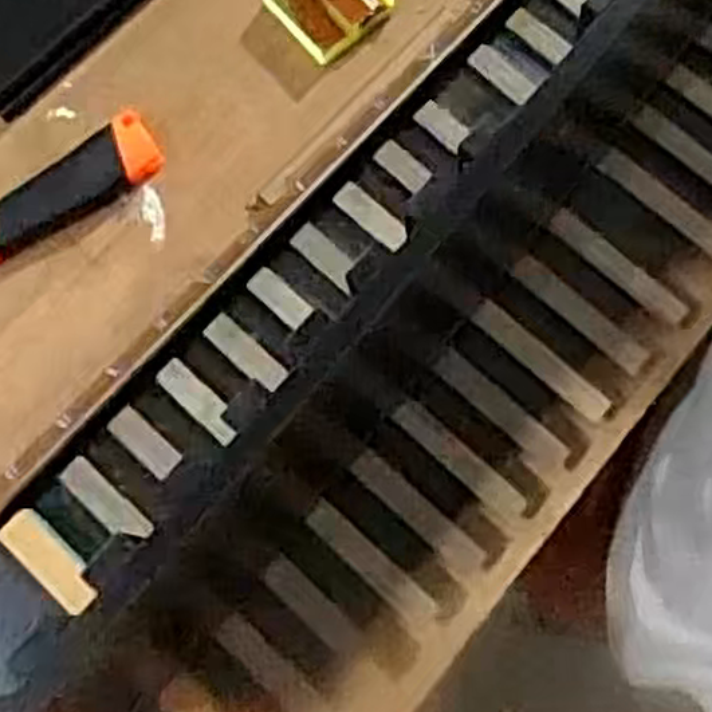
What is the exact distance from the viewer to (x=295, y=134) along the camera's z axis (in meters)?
0.640

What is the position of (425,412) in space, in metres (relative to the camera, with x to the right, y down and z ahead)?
(0.040, 0.031, 0.583)

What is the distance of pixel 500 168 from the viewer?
600 mm

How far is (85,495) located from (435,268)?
0.759 feet

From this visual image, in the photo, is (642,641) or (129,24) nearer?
(642,641)

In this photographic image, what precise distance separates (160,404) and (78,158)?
0.175m

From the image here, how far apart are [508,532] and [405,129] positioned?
9.80 inches

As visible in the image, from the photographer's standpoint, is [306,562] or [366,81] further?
[366,81]

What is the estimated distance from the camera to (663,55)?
24.11 inches

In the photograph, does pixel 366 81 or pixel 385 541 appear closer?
pixel 385 541

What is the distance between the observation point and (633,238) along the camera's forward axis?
1.972 ft

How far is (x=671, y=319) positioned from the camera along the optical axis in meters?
0.594

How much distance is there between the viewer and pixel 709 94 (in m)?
0.613

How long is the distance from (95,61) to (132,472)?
271mm

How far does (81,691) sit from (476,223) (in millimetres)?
325

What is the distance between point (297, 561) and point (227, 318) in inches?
5.64

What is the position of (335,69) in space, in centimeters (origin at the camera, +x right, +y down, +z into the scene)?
(-1.4, -18.8, 64.4)

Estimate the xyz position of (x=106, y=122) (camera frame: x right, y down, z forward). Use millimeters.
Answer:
(-161, -151, 648)

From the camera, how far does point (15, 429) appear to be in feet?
1.983

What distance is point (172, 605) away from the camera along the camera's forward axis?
55.6cm

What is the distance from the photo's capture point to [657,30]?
2.008 ft
